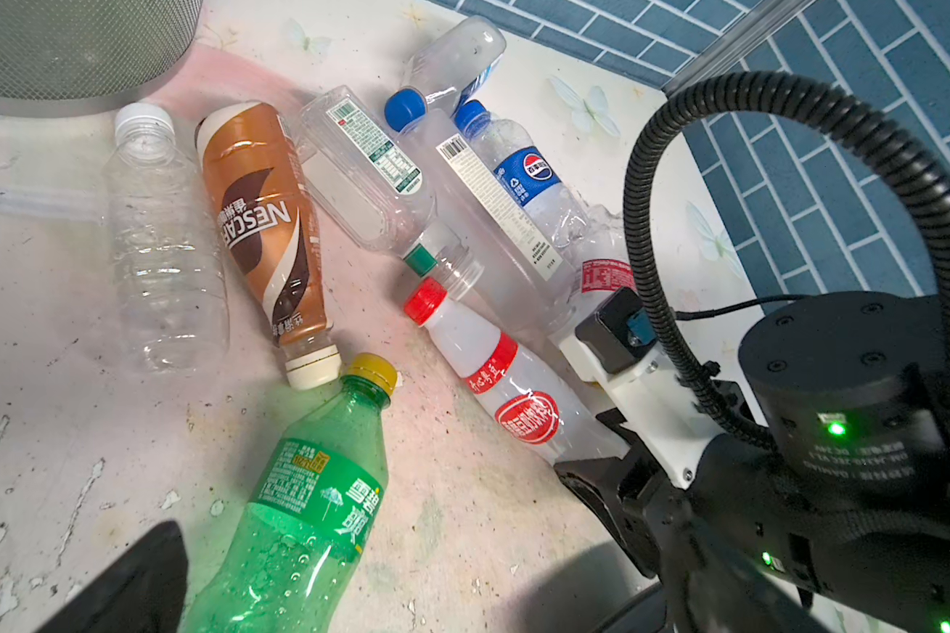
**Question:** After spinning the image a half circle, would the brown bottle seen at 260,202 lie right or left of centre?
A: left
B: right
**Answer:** B

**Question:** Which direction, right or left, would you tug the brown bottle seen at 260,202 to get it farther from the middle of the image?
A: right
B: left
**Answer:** B

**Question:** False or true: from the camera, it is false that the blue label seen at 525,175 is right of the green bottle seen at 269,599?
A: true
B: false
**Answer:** B

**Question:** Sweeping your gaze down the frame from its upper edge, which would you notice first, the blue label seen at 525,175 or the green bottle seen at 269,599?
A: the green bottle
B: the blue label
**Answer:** B

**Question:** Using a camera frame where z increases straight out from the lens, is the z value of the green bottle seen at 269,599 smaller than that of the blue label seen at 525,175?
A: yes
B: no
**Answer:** A

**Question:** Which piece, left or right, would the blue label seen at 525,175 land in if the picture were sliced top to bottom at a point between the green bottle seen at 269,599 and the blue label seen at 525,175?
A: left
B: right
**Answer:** B

